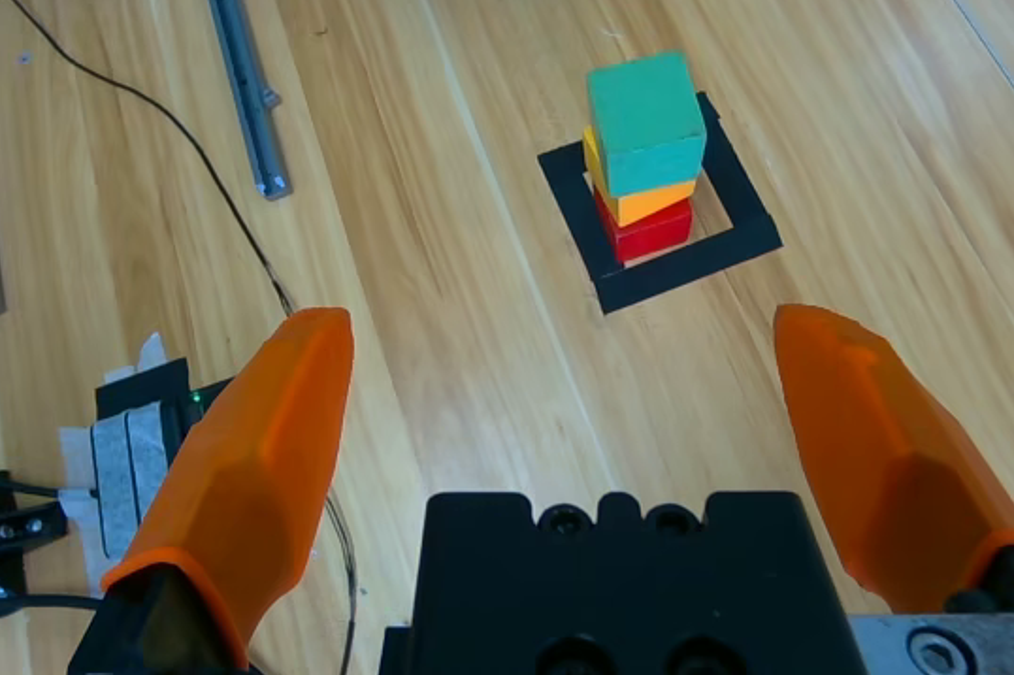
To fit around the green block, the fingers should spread 42 millimeters.
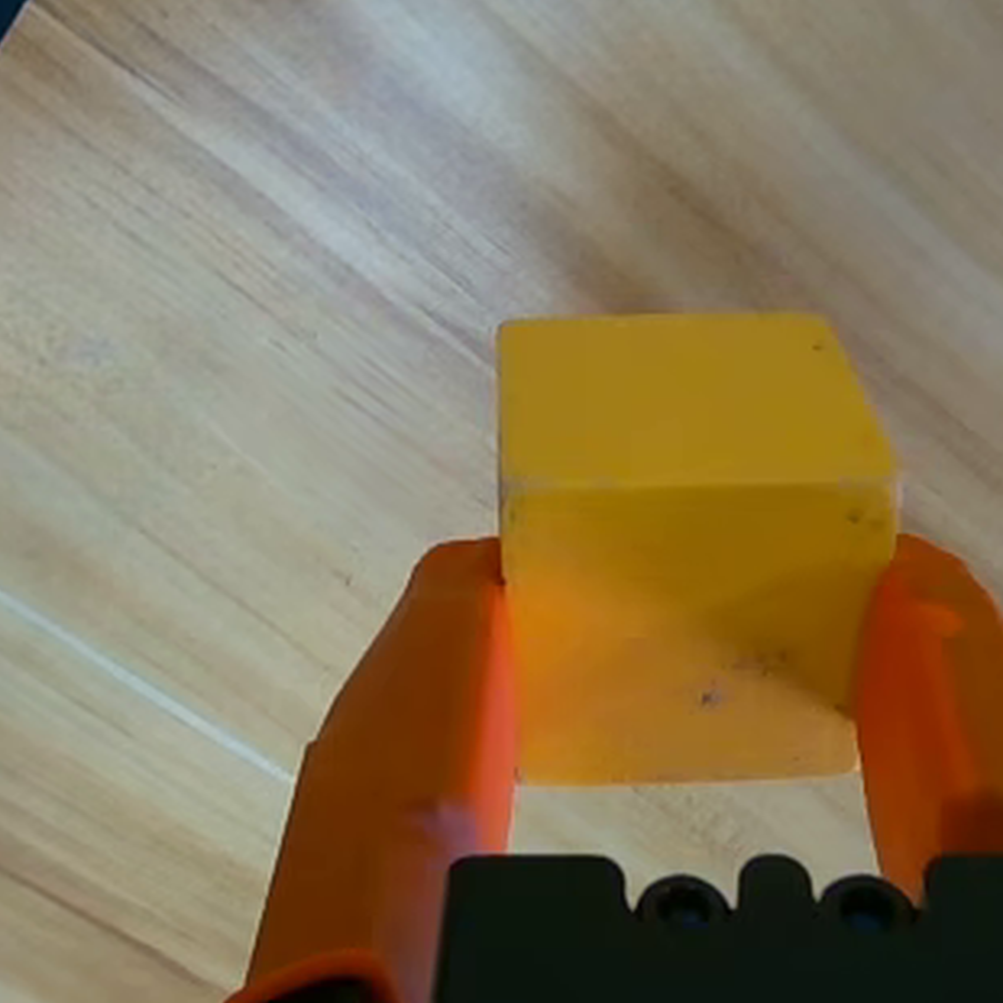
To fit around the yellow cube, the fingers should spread 40 millimeters.
